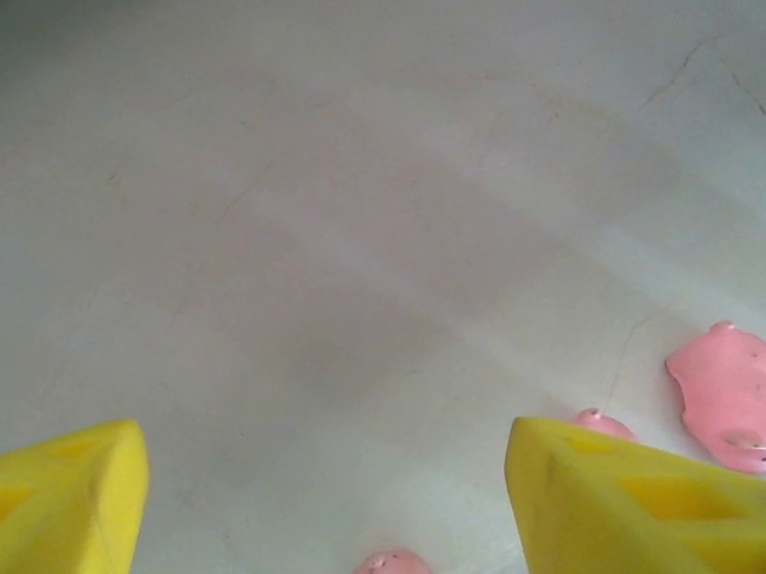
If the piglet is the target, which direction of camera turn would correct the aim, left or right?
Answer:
Right.
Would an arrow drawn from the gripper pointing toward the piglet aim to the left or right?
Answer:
Right.
